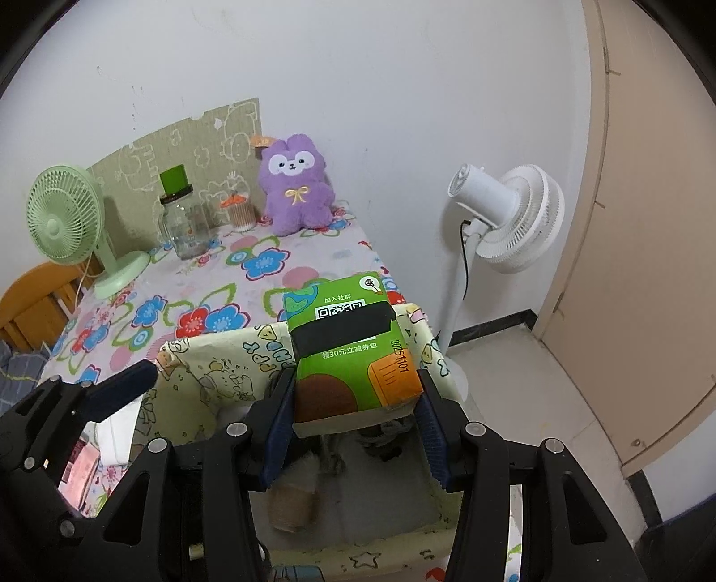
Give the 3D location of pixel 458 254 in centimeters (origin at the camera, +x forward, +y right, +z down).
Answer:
(82.9, 32.6, -16.8)

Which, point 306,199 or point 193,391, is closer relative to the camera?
point 193,391

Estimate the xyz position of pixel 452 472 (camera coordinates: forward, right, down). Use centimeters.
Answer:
(6.3, 2.7, 4.6)

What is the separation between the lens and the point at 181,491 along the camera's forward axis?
56 mm

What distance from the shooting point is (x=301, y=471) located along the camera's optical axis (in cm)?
17.5

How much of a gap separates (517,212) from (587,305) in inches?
25.90

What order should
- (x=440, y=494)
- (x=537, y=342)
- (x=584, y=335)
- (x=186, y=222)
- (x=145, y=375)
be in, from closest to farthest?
(x=145, y=375) < (x=440, y=494) < (x=186, y=222) < (x=584, y=335) < (x=537, y=342)

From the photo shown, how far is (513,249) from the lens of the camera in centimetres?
51.1

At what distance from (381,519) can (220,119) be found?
0.693 metres

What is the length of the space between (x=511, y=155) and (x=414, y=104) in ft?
1.129

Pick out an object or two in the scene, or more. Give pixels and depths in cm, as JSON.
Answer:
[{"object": "yellow fabric bin", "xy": [215, 376], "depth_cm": 19.3}, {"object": "green tissue pack", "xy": [351, 349], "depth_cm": 11.1}]

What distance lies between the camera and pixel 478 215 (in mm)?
566

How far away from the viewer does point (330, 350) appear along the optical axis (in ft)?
0.366

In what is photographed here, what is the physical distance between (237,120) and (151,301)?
0.410m

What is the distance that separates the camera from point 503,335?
119.8 centimetres

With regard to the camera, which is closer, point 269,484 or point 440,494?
point 269,484

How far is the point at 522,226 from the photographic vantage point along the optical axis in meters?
0.492

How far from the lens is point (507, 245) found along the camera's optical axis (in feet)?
1.743
